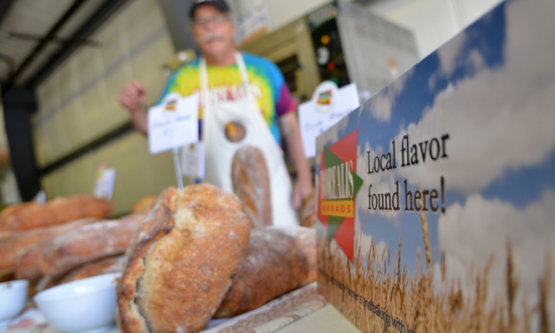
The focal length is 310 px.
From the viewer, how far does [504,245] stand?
0.81 feet

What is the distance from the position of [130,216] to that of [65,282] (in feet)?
1.18

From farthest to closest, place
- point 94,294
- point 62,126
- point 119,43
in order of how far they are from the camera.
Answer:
point 62,126, point 119,43, point 94,294

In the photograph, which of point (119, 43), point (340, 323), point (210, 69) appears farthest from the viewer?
point (119, 43)

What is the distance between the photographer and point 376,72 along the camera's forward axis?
6.38 feet

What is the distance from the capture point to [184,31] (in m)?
3.13

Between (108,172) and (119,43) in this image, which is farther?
(119,43)

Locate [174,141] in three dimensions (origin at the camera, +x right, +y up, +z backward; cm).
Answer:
(-39, 10, -117)

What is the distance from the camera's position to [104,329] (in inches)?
29.1

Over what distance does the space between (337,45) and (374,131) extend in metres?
1.61

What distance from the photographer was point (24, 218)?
1.83 m

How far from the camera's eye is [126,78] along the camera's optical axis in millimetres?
4715

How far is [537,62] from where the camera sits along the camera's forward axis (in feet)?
0.71

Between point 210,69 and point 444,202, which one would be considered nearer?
point 444,202

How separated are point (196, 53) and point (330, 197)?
303 centimetres

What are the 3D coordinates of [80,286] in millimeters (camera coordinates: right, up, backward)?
(-500, -305, -778)

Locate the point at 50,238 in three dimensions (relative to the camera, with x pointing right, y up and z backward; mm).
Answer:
(-900, -288, -1218)

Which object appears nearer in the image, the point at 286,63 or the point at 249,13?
the point at 286,63

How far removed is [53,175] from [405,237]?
353 inches

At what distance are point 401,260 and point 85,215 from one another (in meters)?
2.20

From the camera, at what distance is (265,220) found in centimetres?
107

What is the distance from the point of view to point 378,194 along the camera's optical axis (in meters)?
0.43

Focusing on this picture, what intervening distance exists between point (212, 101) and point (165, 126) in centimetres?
85
